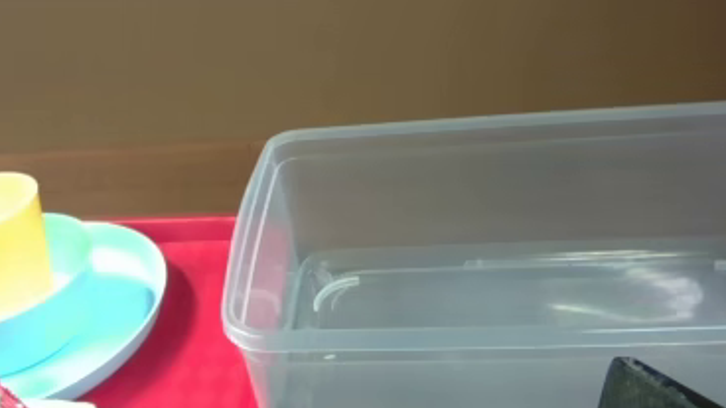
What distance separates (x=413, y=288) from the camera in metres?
0.41

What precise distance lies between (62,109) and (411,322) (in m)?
0.44

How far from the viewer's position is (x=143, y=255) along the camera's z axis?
411mm

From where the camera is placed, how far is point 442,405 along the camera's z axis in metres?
0.25

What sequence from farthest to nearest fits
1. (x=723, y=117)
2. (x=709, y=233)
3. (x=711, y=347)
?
(x=709, y=233) > (x=723, y=117) > (x=711, y=347)

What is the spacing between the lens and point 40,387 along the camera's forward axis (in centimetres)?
33.4

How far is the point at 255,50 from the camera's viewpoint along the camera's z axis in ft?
1.93

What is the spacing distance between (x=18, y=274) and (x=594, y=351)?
295 mm

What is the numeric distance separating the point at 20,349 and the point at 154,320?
0.07 metres

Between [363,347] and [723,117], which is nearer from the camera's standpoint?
[363,347]

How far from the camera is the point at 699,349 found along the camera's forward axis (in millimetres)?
229

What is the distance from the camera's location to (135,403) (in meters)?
0.33

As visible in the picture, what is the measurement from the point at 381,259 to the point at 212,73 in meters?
0.29

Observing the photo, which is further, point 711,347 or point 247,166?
point 247,166

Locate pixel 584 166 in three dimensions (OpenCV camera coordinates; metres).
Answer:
(0.130, -0.023, 0.396)

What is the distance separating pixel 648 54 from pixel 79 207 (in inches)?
20.48

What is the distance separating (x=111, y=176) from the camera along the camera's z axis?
579 millimetres

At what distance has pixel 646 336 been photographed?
228 mm

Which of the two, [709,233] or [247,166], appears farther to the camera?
[247,166]

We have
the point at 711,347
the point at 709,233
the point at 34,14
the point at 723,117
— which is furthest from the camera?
the point at 34,14

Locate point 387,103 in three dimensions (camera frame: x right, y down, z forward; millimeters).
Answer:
(22, -98, 618)

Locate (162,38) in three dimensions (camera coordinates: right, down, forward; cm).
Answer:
(-19.1, -15.8, 58.2)

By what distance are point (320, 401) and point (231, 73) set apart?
419mm
